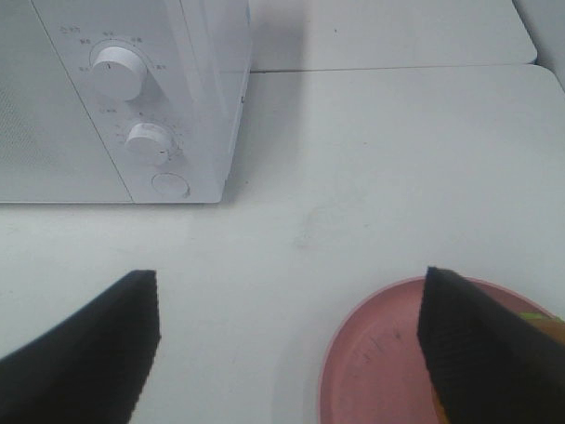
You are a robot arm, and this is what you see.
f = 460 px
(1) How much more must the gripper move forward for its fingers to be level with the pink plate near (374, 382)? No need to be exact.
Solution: 18 centimetres
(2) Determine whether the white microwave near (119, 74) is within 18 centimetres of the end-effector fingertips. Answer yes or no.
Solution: no
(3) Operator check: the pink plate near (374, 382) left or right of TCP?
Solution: right
